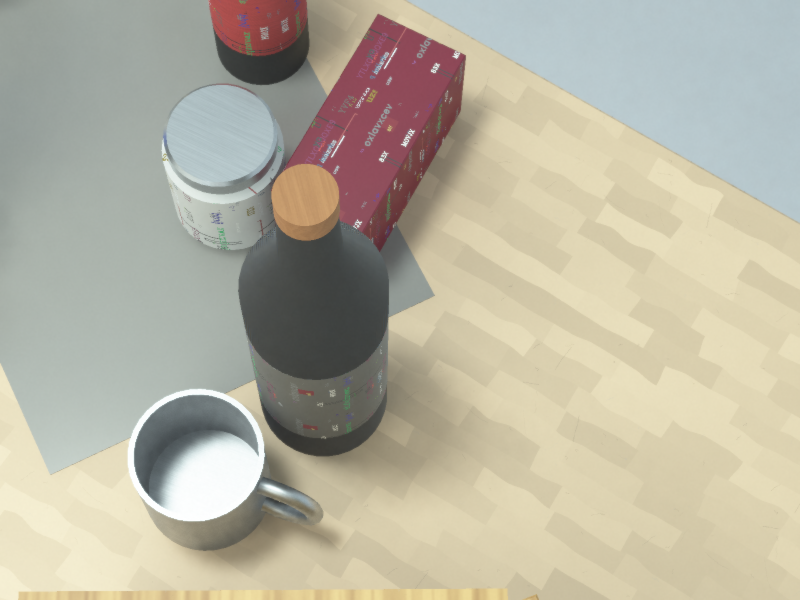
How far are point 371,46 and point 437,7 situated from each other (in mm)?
847

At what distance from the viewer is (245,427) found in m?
1.023

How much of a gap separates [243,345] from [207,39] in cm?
21.1

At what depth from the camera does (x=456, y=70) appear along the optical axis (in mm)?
1066

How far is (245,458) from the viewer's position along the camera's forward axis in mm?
1058

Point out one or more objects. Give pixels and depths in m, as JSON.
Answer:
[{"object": "bottle", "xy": [316, 319], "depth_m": 0.868}, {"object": "mug", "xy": [208, 472], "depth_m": 1.055}]

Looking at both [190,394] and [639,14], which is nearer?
[190,394]

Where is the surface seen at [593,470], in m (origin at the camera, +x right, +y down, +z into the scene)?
(0.115, 0.101, 1.062)

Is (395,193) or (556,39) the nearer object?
(395,193)

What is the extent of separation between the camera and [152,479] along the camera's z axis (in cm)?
105.3

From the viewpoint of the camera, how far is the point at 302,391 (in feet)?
3.092

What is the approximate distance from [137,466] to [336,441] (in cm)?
11.6

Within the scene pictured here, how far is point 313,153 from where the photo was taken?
104.5 centimetres

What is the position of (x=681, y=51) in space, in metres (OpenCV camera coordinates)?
(0.296, -0.262, 1.885)

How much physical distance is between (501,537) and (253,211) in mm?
240

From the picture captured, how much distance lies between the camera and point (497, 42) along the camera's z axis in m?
1.886

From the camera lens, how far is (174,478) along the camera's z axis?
3.456 ft

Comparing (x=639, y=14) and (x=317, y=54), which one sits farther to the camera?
(x=639, y=14)
